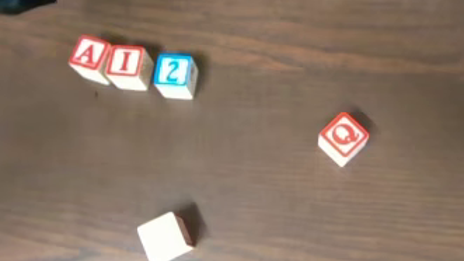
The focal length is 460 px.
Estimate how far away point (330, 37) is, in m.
0.433
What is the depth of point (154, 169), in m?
0.405
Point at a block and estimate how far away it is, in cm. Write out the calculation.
Location: (344, 135)
Endpoints: (327, 153), (358, 122)
Size in pixels = sqrt((358 - 327)**2 + (153 - 122)**2) = 44 px
Physical size ~ 3.6 cm
Distance from the camera = focal length * physical size / size in pixels = 460 * 3.6 / 44 = 37.6 cm
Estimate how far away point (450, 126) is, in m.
0.401
